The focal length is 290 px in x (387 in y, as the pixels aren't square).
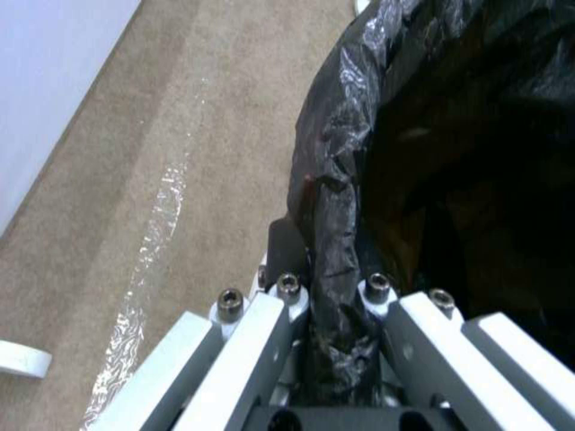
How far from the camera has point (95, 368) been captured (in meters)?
0.448

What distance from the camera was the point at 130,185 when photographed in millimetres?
581

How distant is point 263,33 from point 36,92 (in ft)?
1.855

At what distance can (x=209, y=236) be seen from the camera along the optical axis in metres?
0.573

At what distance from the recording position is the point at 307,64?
33.20 inches

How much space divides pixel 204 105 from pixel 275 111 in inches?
6.87

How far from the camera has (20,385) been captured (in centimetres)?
42.2

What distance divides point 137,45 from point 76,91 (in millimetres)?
200

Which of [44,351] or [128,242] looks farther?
[128,242]

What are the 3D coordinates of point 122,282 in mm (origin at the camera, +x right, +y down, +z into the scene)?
(-287, 88, 506)

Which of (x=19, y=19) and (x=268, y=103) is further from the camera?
(x=268, y=103)

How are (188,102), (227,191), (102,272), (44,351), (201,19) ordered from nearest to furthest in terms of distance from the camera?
1. (44,351)
2. (102,272)
3. (227,191)
4. (188,102)
5. (201,19)

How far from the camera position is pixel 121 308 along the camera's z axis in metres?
0.489

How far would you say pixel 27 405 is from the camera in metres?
0.414

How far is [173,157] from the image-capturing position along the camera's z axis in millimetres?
628

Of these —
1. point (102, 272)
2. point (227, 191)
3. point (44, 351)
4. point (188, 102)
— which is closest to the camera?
point (44, 351)

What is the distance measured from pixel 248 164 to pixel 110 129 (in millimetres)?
298

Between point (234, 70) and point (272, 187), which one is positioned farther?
point (234, 70)

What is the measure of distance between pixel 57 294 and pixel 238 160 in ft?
1.237

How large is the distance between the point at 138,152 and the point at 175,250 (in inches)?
7.56

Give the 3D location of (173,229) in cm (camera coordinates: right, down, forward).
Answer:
(-22.0, 2.1, 56.3)

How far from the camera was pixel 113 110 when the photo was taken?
0.643 metres

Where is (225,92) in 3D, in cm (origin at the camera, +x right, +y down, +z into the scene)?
(-15.6, -23.0, 73.4)
